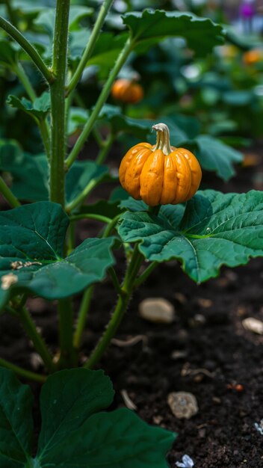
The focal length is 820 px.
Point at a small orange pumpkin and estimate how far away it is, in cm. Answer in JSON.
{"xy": [160, 171], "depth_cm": 72.5}
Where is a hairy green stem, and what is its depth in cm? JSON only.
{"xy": [98, 104], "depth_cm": 83.5}
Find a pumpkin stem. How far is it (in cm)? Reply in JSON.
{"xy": [162, 138], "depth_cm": 74.3}
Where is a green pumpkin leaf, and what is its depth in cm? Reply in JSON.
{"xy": [173, 27], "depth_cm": 86.1}
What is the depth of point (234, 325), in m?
1.03
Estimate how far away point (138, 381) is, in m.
0.91
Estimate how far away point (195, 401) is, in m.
0.88
